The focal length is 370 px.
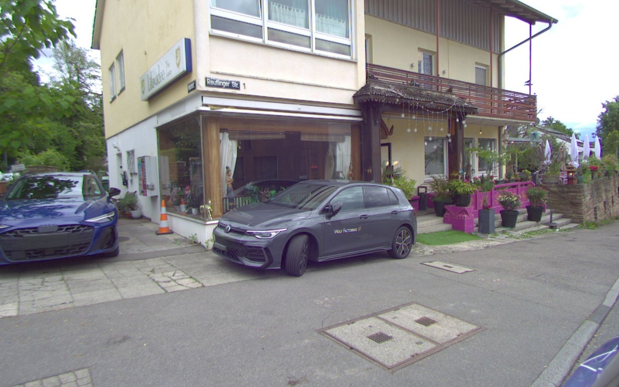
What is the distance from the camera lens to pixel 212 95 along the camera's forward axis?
712 cm

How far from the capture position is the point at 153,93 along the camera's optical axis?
900cm

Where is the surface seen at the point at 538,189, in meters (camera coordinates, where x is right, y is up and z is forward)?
(8.26, 0.16, 13.64)

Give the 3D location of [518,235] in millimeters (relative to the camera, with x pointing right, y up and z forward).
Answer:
(6200, -1207, 11256)

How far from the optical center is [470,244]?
9451mm

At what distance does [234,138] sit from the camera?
7685mm

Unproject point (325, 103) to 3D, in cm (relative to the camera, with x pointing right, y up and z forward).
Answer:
(37, 208, 883)

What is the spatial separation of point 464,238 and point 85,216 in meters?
8.96

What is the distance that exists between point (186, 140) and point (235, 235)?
5098mm

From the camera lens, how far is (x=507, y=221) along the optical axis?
12522 millimetres

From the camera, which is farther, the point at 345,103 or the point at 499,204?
the point at 499,204

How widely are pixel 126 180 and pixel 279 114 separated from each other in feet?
24.4

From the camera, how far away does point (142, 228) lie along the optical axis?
30.4 ft

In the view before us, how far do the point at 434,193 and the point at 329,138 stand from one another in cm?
608

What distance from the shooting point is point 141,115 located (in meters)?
10.4

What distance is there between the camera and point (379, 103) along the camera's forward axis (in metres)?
9.30

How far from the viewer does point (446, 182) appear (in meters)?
11.9

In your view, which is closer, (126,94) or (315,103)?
(315,103)

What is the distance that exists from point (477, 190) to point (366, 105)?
475cm

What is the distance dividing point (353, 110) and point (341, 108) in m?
0.42

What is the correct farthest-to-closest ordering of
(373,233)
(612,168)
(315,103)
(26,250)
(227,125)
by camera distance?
(612,168)
(315,103)
(227,125)
(373,233)
(26,250)

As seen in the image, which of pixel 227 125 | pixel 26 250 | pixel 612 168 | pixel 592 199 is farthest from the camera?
pixel 612 168

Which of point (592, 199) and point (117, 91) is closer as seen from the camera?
point (117, 91)
